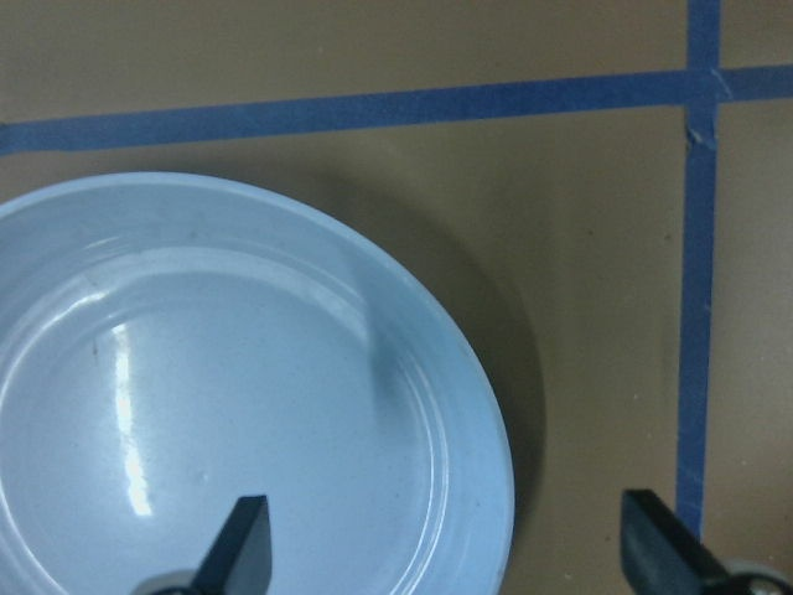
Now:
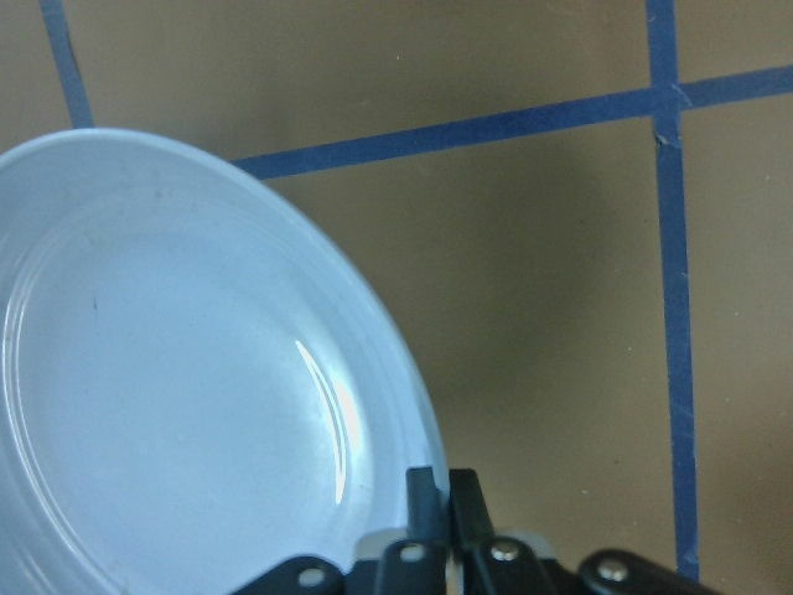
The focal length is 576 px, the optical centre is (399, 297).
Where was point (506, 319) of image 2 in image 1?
[486, 352]
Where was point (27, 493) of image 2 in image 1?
out of view
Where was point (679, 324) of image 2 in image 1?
[696, 368]
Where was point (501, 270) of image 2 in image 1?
[484, 289]
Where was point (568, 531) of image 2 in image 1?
out of view
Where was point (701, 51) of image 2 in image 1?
[749, 31]
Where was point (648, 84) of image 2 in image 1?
[684, 66]
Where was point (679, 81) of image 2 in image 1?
[720, 65]
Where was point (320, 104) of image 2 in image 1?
[257, 47]
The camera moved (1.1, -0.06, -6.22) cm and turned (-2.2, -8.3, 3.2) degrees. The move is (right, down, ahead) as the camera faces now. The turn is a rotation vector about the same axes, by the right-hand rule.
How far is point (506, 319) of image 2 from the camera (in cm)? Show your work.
In image 1: (486, 352)
Lens distortion: small
With the camera's turn undone = (486, 352) rotated by (2.2, 8.3, -3.2) degrees = (576, 324)
Disparity in x = 576 - 506 = 70 px
Pixels from centre = 576 - 399 = 177 px
Depth = (focal length · move right - pixels from centre · move ahead) / disparity = (576 · 1.1 - 177 · (-6.22)) / 70 = (633.6 - (-1100.94)) / 70 = 1734.54 / 70 = 24.8 cm
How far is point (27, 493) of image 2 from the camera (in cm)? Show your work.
In image 1: out of view, so can't triangulate
Depth by eye ≈ 20.6 cm
